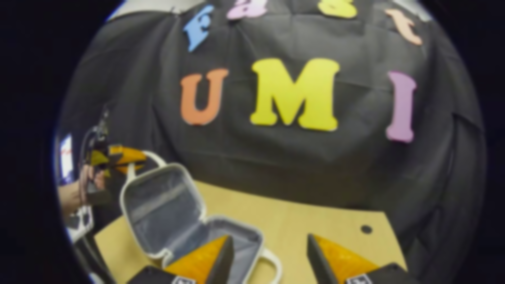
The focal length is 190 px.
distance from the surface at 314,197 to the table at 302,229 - 223 mm
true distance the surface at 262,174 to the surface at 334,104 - 467 mm
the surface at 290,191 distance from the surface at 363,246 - 432 mm
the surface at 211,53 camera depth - 897 mm
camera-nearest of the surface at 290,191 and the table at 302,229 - the table at 302,229
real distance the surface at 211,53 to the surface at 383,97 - 858 mm
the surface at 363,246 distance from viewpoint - 431 mm
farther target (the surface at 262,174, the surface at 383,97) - the surface at 262,174
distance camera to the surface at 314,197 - 751 mm
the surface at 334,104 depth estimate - 671 mm
